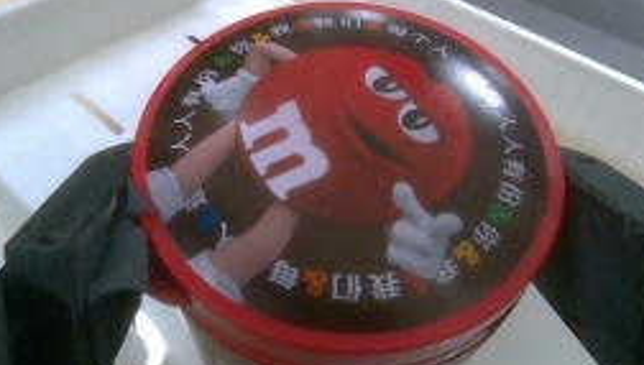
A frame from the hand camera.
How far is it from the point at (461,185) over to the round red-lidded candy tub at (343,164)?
Roughly 1.7 cm.
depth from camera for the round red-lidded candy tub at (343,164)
It's about 8.3 cm away.
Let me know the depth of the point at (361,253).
Somewhere near 7.6 cm.
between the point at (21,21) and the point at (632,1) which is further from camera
That's the point at (632,1).
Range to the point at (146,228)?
About 7.9 cm.
